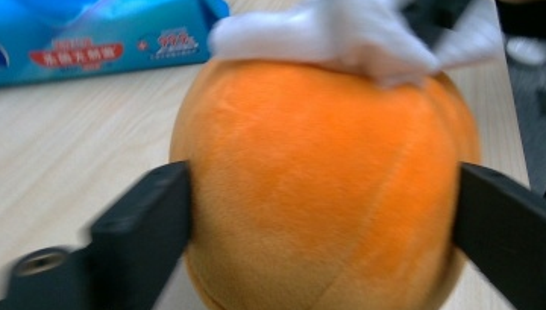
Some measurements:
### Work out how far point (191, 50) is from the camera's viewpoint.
264 mm

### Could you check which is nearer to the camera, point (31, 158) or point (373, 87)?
point (373, 87)

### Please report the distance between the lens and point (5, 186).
203 mm

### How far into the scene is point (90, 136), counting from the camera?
228 mm

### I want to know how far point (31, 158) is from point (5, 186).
21 mm

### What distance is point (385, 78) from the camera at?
91 mm

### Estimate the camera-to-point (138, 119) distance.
237 mm

